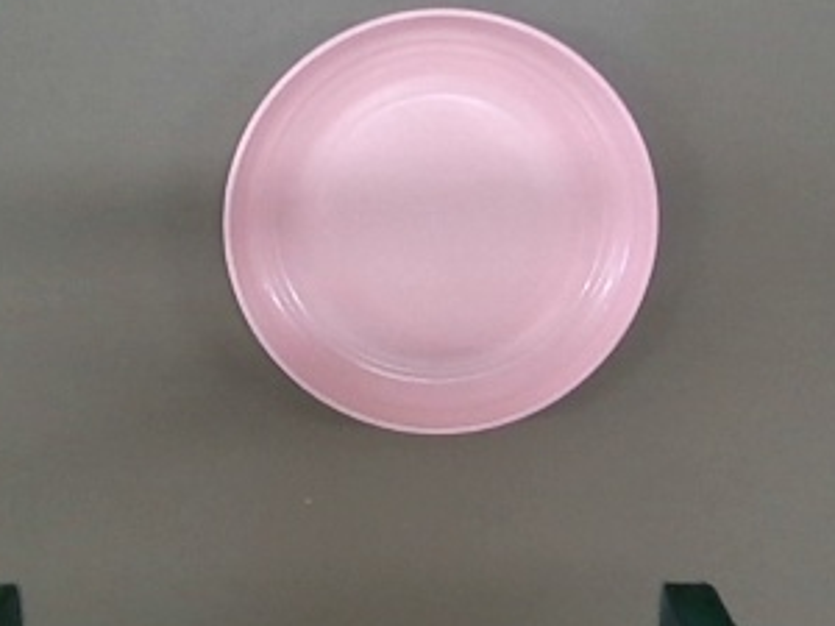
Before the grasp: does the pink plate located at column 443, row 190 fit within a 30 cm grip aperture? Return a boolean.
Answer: true
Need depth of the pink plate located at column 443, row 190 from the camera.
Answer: approx. 51.2 cm
